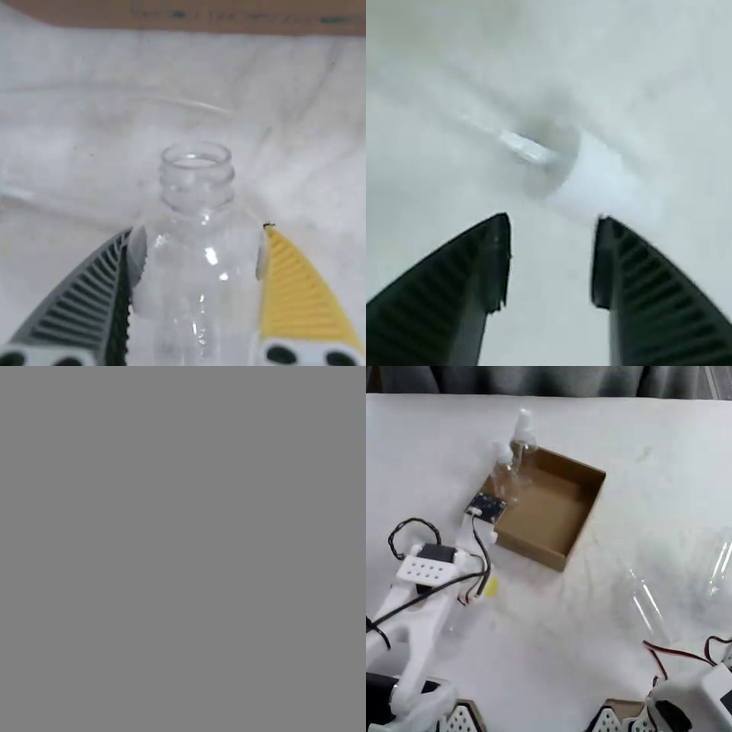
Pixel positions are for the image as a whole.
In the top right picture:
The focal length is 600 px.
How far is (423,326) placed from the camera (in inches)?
3.98

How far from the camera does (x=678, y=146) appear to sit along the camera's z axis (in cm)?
19.1

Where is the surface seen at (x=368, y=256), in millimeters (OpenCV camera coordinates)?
(-54, 22, 179)

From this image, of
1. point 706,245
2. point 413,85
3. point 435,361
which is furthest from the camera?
point 706,245

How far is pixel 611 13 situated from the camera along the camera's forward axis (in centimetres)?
16.3

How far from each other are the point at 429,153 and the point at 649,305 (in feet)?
0.28

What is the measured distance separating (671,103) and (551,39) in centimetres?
4.5

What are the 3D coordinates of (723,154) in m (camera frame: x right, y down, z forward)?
(0.057, -0.009, 0.197)

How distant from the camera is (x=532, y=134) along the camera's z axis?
0.17m

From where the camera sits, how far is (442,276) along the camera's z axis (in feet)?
0.38

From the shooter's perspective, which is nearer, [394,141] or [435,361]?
[435,361]

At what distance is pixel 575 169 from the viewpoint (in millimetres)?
185

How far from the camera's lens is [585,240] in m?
0.20

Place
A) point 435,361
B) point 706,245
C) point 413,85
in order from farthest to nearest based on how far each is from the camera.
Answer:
1. point 706,245
2. point 413,85
3. point 435,361

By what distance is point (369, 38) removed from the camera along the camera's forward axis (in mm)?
147

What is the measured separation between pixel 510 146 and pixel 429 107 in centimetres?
2.7

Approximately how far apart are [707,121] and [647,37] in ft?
0.12

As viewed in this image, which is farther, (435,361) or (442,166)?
(442,166)

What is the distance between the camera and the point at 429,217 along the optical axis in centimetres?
17.9

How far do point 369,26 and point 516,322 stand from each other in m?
0.11

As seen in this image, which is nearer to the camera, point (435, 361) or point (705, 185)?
point (435, 361)

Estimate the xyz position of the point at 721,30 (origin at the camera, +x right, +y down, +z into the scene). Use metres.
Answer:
(0.051, -0.044, 0.174)

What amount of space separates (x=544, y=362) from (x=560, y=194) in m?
0.07
